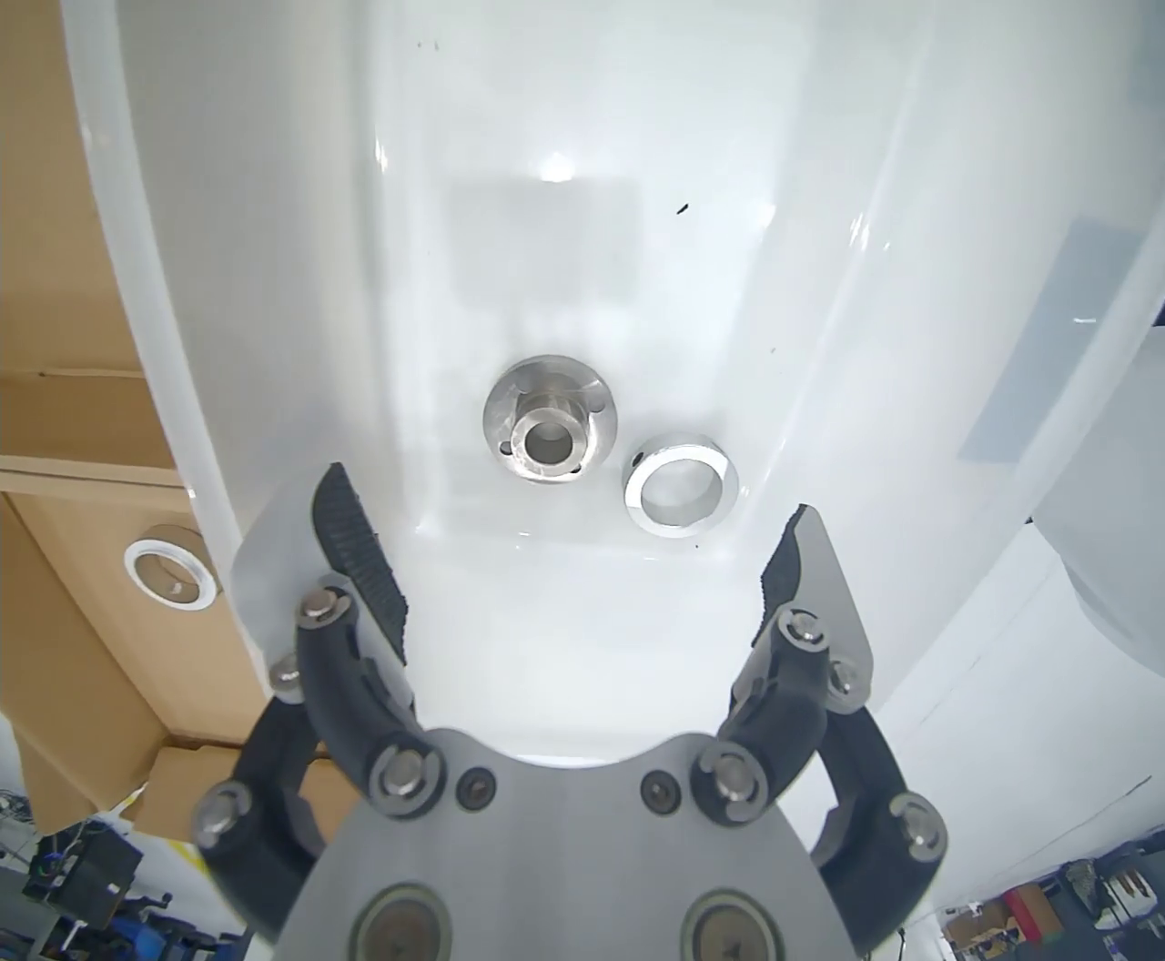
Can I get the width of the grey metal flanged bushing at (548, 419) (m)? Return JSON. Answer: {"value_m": 0.055}
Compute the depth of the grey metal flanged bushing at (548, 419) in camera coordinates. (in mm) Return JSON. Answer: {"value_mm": 163}
